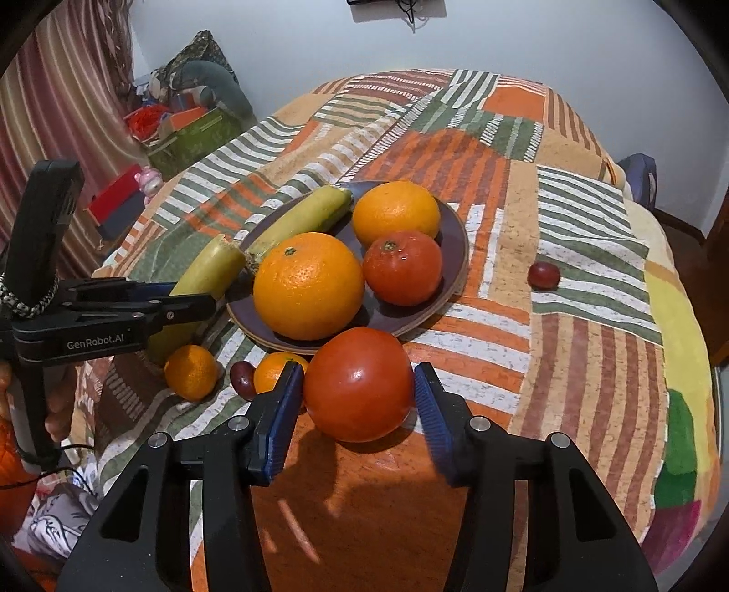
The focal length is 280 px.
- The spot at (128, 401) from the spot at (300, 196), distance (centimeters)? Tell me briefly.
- Close to 26.8 centimeters.
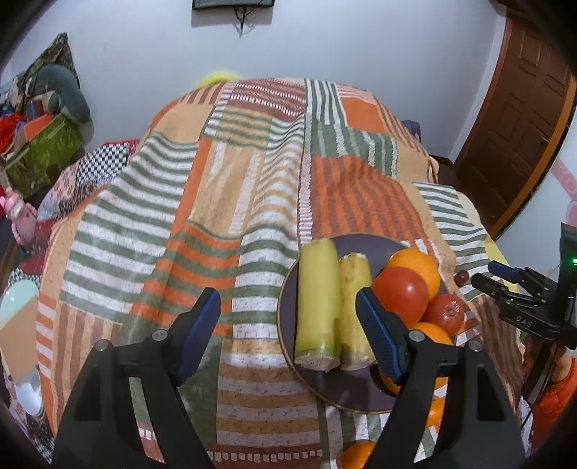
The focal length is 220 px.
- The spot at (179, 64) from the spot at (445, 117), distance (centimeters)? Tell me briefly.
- Close to 204.6 centimeters.
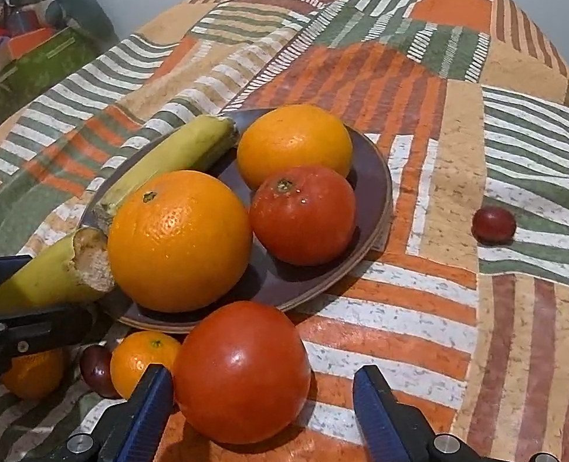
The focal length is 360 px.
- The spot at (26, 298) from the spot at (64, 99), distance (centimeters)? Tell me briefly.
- Close to 35.1 centimeters.
